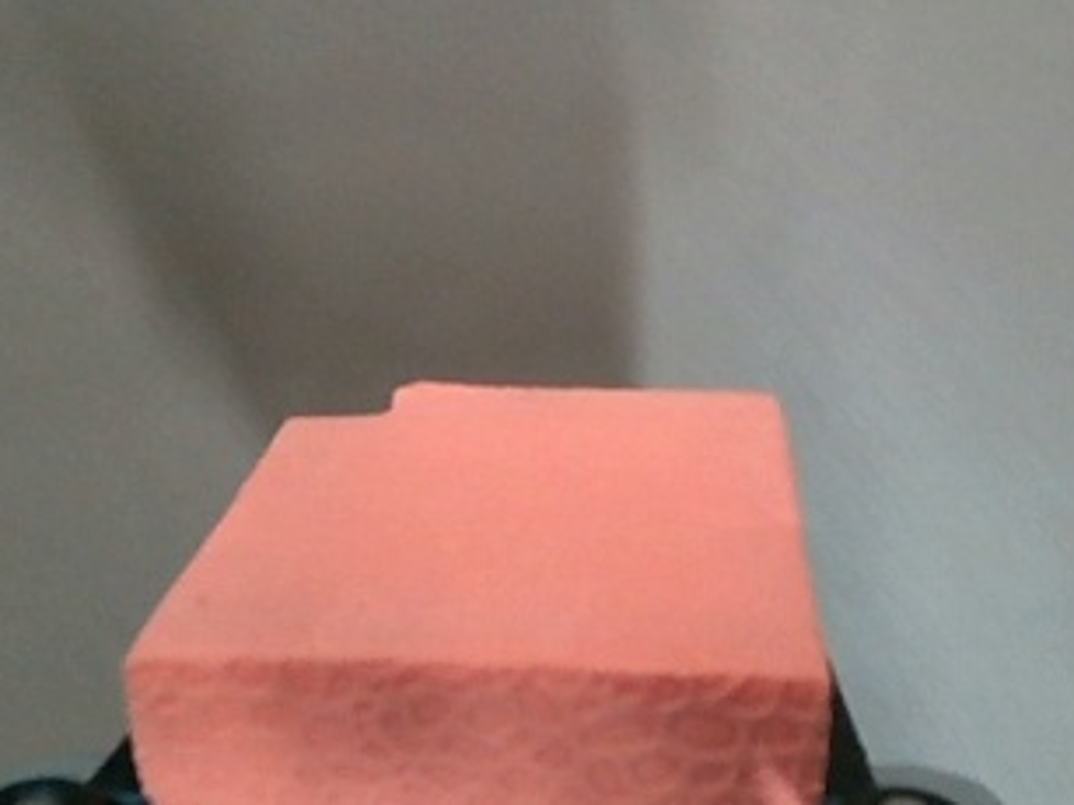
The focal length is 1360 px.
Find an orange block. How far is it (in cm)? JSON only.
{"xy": [477, 694], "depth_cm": 11.3}
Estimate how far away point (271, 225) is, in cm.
21.7
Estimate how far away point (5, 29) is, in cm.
20.8
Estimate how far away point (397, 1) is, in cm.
20.9
